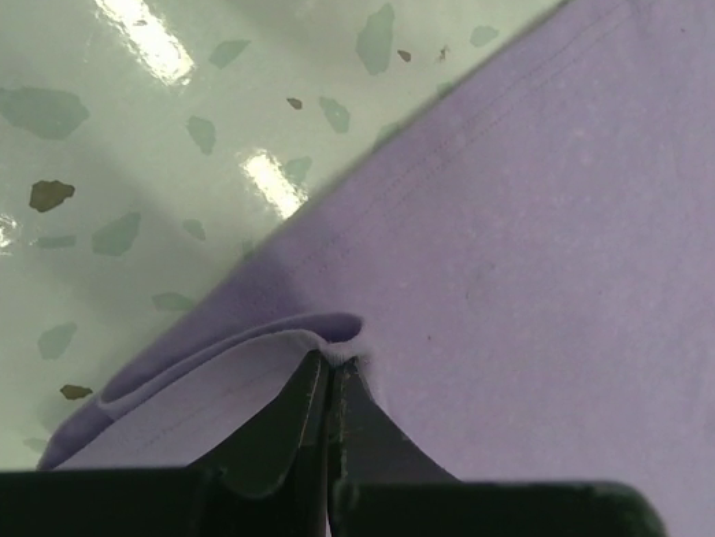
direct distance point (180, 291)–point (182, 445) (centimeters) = 5.4
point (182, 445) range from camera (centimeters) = 18.1
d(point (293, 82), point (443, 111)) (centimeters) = 5.4
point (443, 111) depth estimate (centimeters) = 19.1
